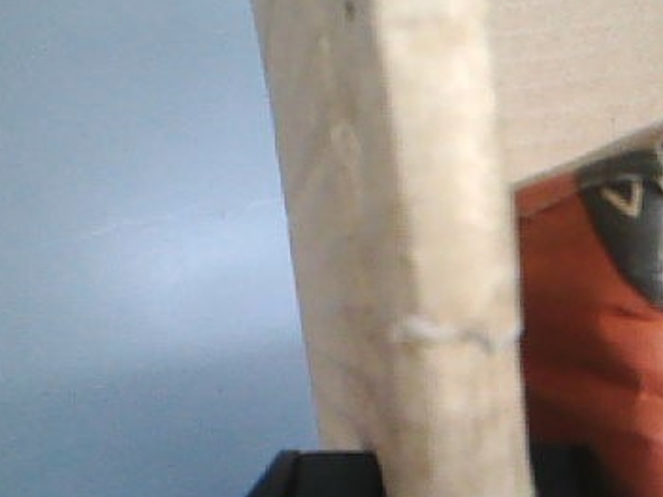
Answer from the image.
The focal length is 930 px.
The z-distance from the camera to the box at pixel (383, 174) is 3 inches.
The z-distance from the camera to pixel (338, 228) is 4 inches.
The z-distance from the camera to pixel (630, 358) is 4 inches.
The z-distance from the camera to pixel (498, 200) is 3 inches.
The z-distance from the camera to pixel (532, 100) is 13 inches.
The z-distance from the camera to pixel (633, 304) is 4 inches.
